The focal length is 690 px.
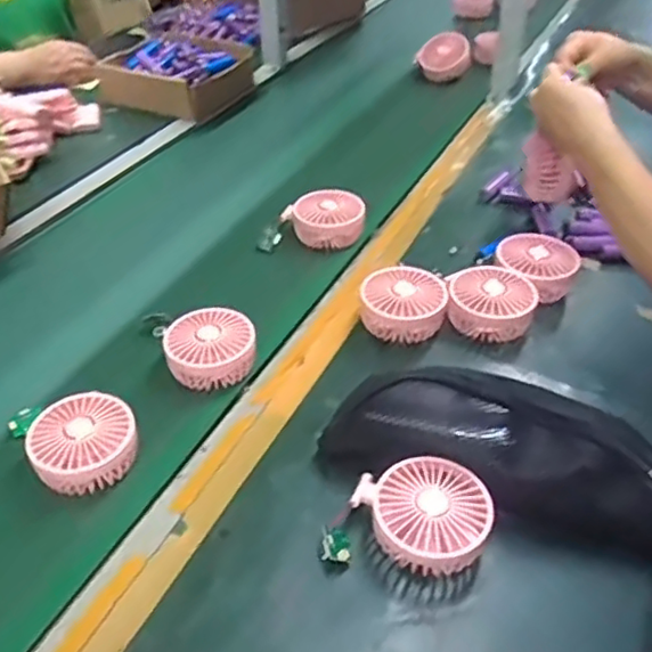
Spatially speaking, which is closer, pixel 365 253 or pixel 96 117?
pixel 365 253

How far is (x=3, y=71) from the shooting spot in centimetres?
125.3

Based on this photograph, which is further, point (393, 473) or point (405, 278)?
point (405, 278)

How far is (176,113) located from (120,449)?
0.76m

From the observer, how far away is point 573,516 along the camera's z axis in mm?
544

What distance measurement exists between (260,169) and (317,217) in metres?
0.18

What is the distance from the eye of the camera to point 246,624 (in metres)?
0.48

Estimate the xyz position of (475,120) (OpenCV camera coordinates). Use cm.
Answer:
(25.1, -34.5, 116.9)

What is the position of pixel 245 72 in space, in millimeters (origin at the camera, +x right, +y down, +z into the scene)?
(-141, -445, 1215)

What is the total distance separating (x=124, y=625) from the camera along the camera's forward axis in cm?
48.1

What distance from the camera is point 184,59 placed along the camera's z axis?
48.74 inches

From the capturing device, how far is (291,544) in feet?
1.74

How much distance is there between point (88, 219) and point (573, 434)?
2.221ft

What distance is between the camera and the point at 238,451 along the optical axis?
601mm

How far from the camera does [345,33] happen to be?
160.5cm

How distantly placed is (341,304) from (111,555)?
13.89 inches

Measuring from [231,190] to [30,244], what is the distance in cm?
27.4

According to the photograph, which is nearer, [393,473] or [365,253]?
[393,473]

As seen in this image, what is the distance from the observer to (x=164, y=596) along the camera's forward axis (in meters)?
0.50

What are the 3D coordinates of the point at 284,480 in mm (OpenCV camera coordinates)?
(-36, 132, 584)

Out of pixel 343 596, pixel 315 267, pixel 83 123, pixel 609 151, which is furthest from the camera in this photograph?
pixel 83 123

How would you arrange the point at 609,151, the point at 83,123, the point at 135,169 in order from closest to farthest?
the point at 609,151, the point at 135,169, the point at 83,123
